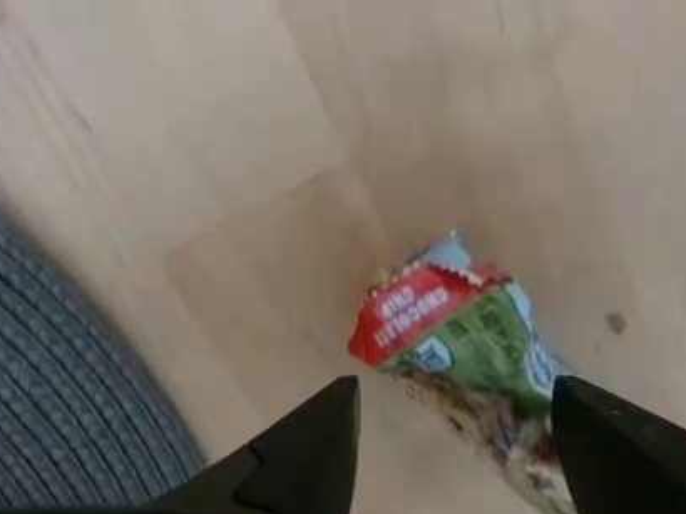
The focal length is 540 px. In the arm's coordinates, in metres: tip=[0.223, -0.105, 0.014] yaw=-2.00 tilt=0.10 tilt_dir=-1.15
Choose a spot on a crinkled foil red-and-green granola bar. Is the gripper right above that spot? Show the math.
Crinkled foil red-and-green granola bar: pixel (474, 372)
Where the gripper would land: (458, 396)
Gap right in the image ≈ 0.003 m
Gap up in the image ≈ 0.006 m
Image right, in the arm's axes = (cos(yaw), sin(yaw)) = (cos(-2.00), sin(-2.00)) = (-0.416, -0.909)
Image up, in the arm's axes = (-sin(yaw), cos(yaw)) = (0.909, -0.416)
Move = gap right × image right + gap up × image up = 0.003 × (-0.416, -0.909) + 0.006 × (0.909, -0.416) = (0.004, -0.005) m
Target = tip + move = (0.223, -0.105) + (0.004, -0.005) = (0.227, -0.110) m
Length of the move = √(0.004² + (-0.005)²) = 0.006 m
Lined up (within 0.02 m)? 0.006 < 0.02, so yes
